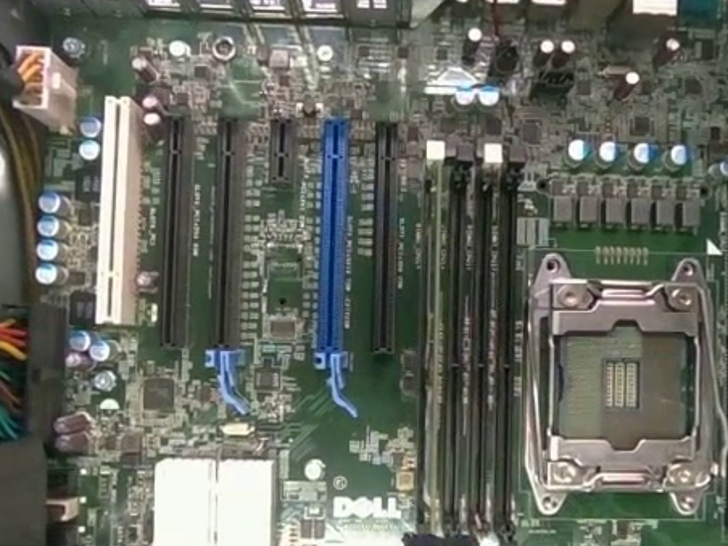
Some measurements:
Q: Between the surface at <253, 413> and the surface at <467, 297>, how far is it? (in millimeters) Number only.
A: 96
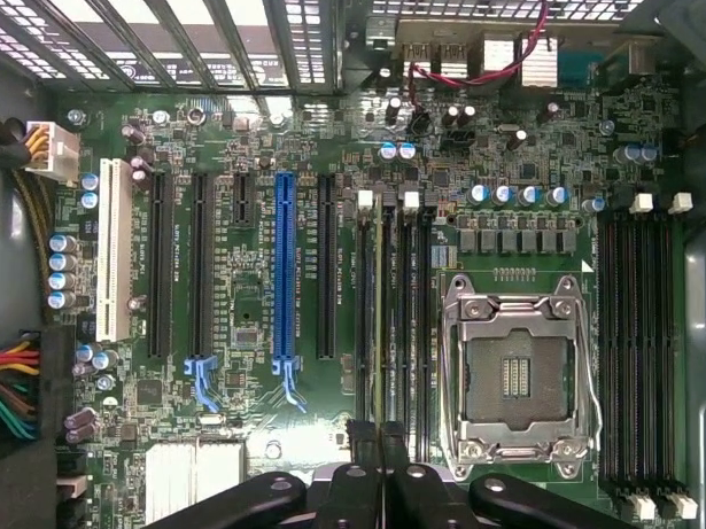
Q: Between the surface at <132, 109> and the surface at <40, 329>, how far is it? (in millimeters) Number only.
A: 114
